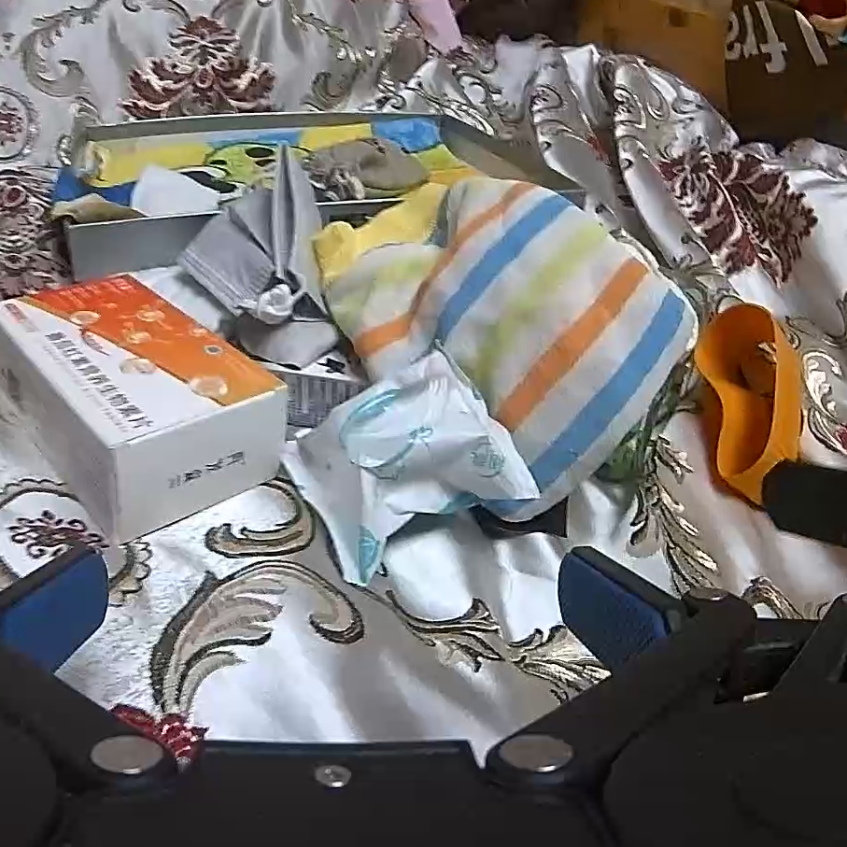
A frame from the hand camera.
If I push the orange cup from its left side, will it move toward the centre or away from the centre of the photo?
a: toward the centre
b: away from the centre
b
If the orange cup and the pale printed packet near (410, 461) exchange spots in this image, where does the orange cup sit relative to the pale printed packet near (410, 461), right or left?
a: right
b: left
b
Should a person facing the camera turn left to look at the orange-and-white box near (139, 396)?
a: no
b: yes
a
